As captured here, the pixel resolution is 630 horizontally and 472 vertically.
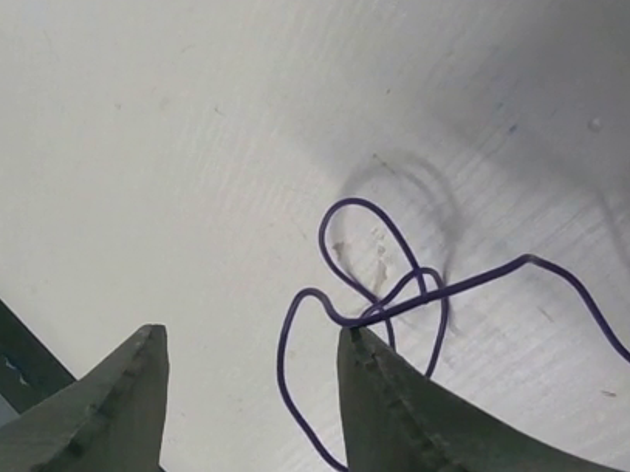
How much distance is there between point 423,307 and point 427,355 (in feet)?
0.062

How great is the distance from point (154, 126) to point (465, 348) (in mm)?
132

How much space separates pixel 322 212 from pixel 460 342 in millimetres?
58

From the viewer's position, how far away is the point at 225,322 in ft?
0.898

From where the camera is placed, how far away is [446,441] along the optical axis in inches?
3.16

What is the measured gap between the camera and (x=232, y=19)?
197 millimetres

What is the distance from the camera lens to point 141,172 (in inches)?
10.15

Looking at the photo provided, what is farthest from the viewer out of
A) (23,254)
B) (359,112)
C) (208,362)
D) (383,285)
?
(23,254)

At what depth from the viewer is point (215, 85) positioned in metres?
0.213

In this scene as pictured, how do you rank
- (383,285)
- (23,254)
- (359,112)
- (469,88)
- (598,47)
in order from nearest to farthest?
(598,47) < (469,88) < (359,112) < (383,285) < (23,254)

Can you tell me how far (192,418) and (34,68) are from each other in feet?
0.595

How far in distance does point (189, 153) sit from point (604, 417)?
15.5 cm

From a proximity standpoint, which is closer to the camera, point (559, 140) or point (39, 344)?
point (559, 140)

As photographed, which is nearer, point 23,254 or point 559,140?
point 559,140

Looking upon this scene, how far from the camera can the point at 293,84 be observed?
19.6 centimetres

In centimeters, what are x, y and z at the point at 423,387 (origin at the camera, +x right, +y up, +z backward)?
(1.6, -2.3, -10.2)

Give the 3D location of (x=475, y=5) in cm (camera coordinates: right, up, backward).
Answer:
(3.6, 5.2, -15.7)

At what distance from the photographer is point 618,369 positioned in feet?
0.596

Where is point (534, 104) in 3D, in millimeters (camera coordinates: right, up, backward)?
(50, 30, -160)

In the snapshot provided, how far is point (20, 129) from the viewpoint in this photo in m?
0.292

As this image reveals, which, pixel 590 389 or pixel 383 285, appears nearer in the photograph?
pixel 590 389

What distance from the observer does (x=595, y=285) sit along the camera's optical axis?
17.4 cm
